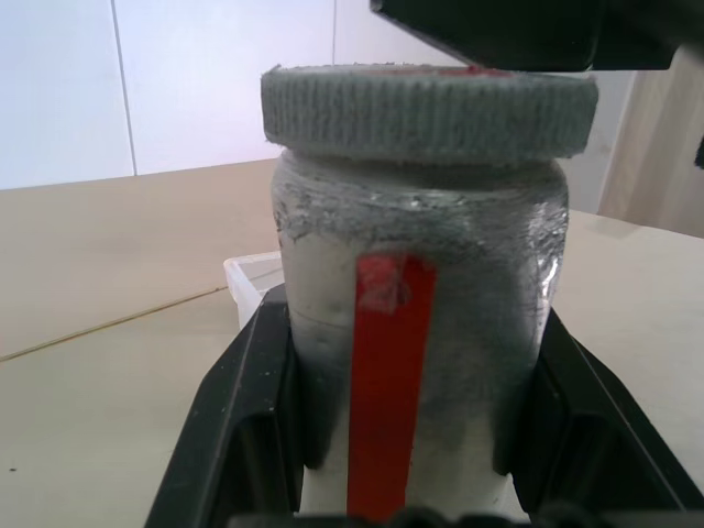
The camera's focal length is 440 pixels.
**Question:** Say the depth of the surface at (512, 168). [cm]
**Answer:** around 5.7 centimeters

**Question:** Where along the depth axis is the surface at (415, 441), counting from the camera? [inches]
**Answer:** around 2.5 inches

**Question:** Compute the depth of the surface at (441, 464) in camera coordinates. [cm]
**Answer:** around 6.7 centimeters

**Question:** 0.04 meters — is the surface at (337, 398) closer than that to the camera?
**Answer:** nope

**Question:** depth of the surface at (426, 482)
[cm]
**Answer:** around 6.8 centimeters

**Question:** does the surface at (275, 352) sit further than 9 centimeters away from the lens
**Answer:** nope

